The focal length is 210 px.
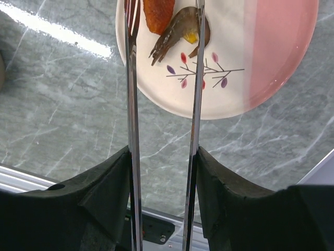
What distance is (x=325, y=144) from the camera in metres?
0.302

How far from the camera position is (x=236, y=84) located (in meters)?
0.253

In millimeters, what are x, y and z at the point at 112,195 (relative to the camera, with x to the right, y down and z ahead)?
(-27, 34, 96)

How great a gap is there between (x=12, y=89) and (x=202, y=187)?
300mm

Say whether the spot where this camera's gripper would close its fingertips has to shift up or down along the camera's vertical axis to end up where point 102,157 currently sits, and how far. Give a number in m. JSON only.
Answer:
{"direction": "down", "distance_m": 0.036}

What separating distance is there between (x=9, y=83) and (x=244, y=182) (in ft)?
1.061

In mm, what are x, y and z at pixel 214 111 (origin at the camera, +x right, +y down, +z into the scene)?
(57, -17, 270)

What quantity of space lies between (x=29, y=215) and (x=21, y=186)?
1.398ft

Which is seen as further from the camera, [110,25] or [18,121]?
[18,121]

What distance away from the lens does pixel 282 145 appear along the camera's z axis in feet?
1.006

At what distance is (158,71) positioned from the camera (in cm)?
24.9

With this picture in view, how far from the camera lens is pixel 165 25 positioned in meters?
0.213

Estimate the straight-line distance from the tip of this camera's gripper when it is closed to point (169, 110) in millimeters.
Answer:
124

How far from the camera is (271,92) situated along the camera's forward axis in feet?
0.817

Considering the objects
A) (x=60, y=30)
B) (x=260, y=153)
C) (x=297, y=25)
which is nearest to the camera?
(x=297, y=25)

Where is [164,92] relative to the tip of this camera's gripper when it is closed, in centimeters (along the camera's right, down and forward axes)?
(-0.3, -5.9, 11.3)

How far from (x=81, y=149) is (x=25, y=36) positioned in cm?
17.1

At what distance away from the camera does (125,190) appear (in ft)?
0.398

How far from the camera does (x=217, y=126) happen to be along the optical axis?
0.966 ft

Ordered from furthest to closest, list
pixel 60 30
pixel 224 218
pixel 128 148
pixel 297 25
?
pixel 60 30 > pixel 297 25 > pixel 128 148 > pixel 224 218

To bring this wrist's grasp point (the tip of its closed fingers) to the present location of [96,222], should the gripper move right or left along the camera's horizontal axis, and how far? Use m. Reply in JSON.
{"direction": "left", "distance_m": 0.023}

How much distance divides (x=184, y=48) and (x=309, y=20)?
13.0 centimetres

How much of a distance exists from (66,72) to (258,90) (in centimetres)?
24.5

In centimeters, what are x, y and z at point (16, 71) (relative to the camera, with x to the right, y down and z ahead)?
(-20.1, -6.9, 26.5)

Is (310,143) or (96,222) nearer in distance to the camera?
(96,222)

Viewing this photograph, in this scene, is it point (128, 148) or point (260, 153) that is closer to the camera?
point (128, 148)

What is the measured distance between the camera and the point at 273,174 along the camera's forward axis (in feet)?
1.108
